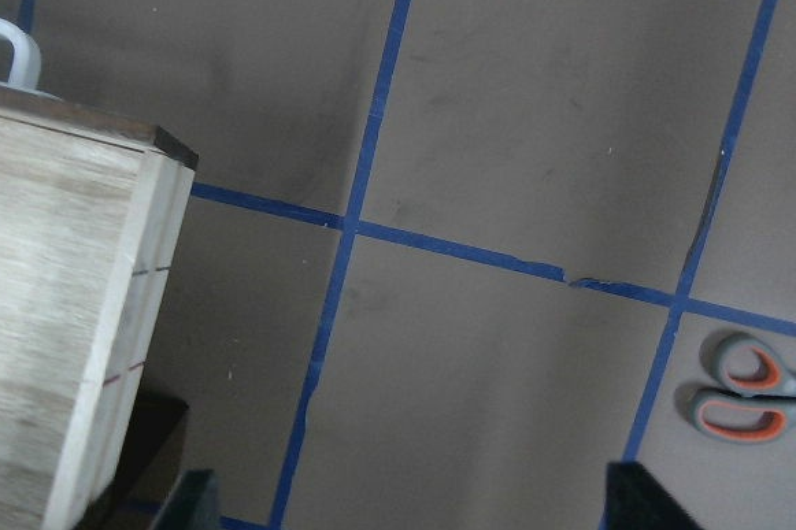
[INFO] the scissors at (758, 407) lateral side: Right
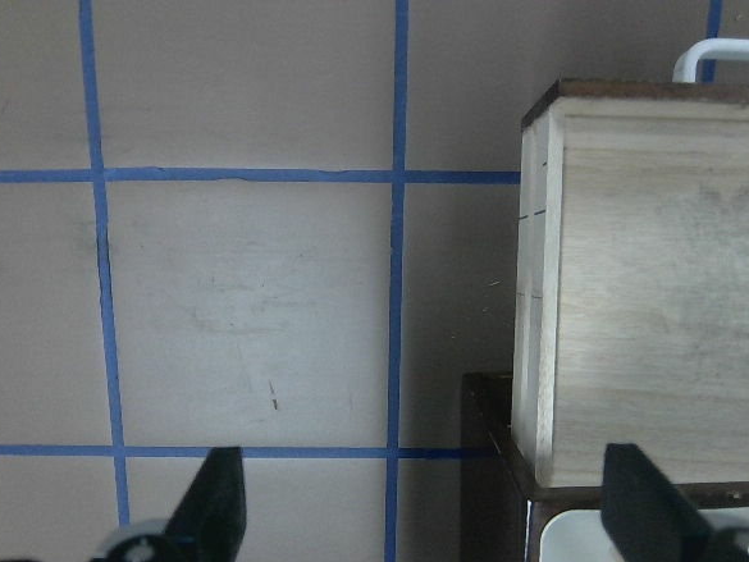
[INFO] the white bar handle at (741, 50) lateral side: Right
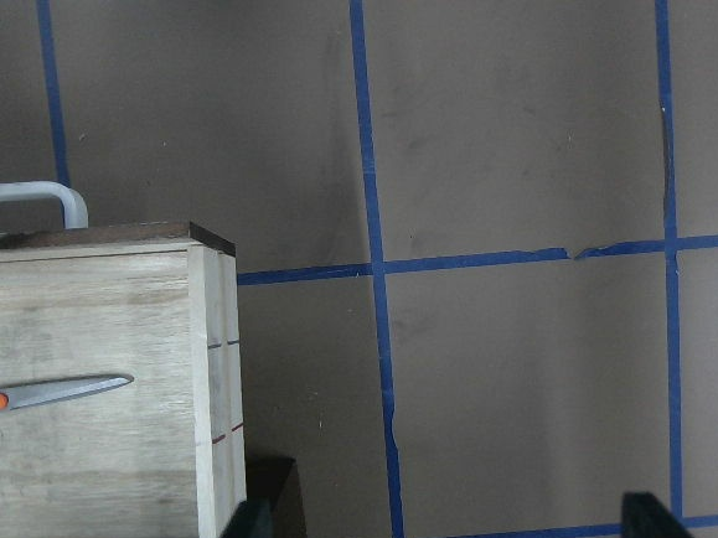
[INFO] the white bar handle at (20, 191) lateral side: Left
